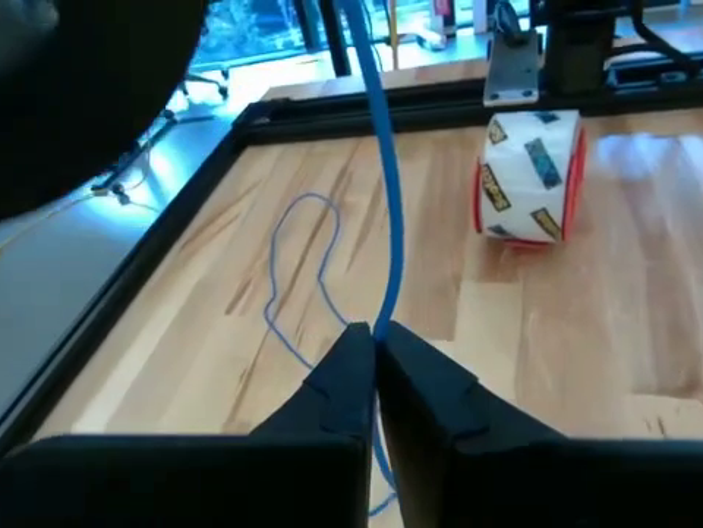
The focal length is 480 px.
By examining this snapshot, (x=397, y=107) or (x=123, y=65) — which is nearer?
(x=123, y=65)

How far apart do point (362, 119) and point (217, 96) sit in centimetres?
289.9

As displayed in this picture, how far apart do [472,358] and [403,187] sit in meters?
0.198

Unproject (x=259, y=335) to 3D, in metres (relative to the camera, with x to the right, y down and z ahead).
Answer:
(-0.067, 0.051, 0.339)

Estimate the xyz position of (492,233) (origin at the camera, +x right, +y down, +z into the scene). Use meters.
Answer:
(0.093, -0.020, 0.321)

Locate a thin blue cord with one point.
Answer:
(396, 225)

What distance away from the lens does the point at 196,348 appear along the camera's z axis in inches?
13.49

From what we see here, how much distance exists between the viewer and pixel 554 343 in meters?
0.286

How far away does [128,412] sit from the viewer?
0.310m

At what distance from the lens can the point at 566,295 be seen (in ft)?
1.019

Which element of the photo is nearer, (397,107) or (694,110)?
(694,110)

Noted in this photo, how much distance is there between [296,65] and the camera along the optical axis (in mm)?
3135

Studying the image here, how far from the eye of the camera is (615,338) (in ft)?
0.918

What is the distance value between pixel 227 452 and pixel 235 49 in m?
3.688

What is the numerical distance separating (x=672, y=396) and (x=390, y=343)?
22.7 centimetres

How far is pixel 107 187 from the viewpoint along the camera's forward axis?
2.515 metres

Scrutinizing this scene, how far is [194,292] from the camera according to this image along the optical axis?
390 mm
